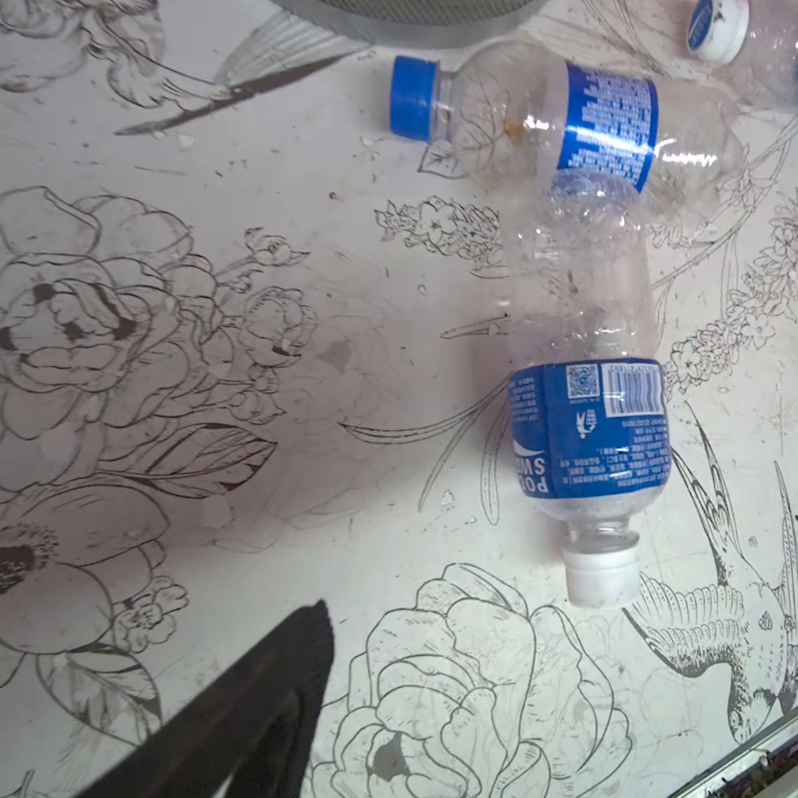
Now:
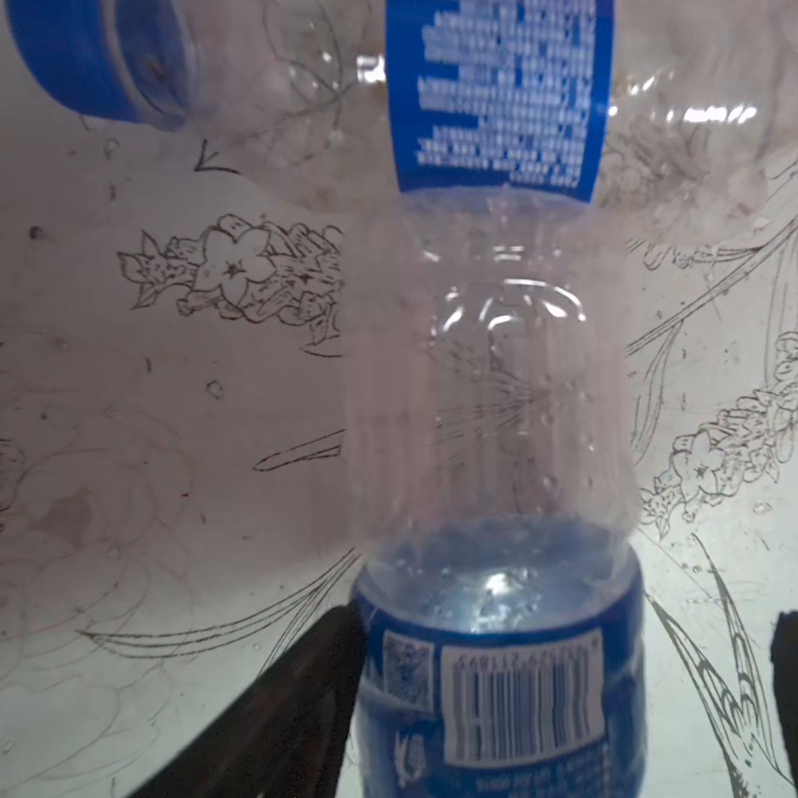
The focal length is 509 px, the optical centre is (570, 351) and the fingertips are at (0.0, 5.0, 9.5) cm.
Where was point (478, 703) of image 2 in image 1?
[620, 387]
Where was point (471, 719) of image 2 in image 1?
[616, 395]
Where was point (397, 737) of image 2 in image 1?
[578, 415]
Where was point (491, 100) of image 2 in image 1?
[606, 140]
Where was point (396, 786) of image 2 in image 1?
[579, 439]
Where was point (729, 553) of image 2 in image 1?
[706, 415]
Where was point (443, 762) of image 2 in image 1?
[605, 417]
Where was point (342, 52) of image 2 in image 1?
[525, 115]
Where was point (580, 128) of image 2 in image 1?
[642, 156]
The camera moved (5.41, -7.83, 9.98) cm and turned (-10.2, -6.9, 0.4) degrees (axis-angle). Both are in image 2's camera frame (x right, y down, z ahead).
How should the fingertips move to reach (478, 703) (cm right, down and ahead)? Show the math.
In image 1: (620, 387)
Lens distortion: small
Corrected for the turn = (620, 387) rotated by (10.2, 6.9, -0.4) degrees = (683, 295)
Parallax in y = 295 - 703 = -408 px
Pixels from centre = 295 - 351 = -56 px
Depth = (focal length × move down - pixels from centre × move ahead) / parallax = (509 × (-7.83) - (-56) × 9.98) / (-408) = (-3985.47 - (-558.88)) / (-408) = -3426.59 / (-408) = 8.4 cm
Right of the camera ≈ -1.5 cm
Down from the camera ≈ 5.4 cm
From the fingertips = (right, down, depth) - fingertips = (-1.5, 5.4, 8.4) - (0.0, 5.0, 9.5) = (-1.5, 0.4, -1.1) cm
Is that point where the fingertips would close? yes
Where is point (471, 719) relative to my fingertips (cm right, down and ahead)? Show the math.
In image 1: (616, 395)
Lens distortion: small
Corrected for the turn = (616, 395) rotated by (10.2, 6.9, -0.4) degrees = (679, 303)
Parallax in y = 303 - 719 = -416 px
Pixels from centre = 303 - 351 = -48 px
Depth = (focal length × move down - pixels from centre × move ahead) / parallax = (509 × (-7.83) - (-48) × 9.98) / (-416) = (-3985.47 - (-479.04)) / (-416) = -3506.43 / (-416) = 8.4 cm
Right of the camera ≈ -1.6 cm
Down from the camera ≈ 5.7 cm
From the fingertips = (right, down, depth) - fingertips = (-1.6, 5.7, 8.4) - (0.0, 5.0, 9.5) = (-1.6, 0.7, -1.1) cm
Is that point where the fingertips would close? yes
